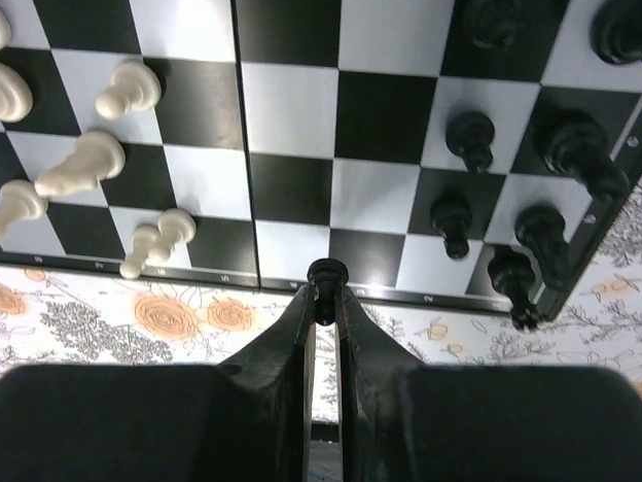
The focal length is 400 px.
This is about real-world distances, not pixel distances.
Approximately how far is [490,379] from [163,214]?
0.161 m

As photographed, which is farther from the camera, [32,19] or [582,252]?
[582,252]

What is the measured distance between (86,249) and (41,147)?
53 mm

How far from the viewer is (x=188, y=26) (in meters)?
0.126

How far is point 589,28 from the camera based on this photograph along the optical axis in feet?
0.370

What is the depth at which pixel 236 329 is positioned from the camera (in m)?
0.245

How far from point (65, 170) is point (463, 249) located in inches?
5.48

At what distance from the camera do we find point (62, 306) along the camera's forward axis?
0.251m

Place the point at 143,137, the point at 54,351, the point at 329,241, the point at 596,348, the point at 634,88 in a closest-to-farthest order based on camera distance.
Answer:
the point at 634,88, the point at 143,137, the point at 329,241, the point at 596,348, the point at 54,351

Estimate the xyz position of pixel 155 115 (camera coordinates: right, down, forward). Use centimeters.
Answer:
(-5.9, -4.5, 14.6)

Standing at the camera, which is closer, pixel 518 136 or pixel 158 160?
pixel 518 136

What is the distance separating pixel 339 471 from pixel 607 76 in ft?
1.115

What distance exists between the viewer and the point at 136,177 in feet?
0.537

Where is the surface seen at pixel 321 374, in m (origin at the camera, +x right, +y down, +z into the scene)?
(0.000, 0.088, 0.265)

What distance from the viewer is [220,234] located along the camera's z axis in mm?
177

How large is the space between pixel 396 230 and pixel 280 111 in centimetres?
6.6

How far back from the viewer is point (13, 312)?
26.0cm

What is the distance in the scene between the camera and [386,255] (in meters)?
0.174

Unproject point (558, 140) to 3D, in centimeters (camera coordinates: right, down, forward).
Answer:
(7.6, -3.2, 12.7)

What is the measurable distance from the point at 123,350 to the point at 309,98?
8.90 inches

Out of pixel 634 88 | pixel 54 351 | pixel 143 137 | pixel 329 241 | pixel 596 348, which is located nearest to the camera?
pixel 634 88

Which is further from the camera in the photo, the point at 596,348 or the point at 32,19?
the point at 596,348

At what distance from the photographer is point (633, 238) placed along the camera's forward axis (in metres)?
0.174
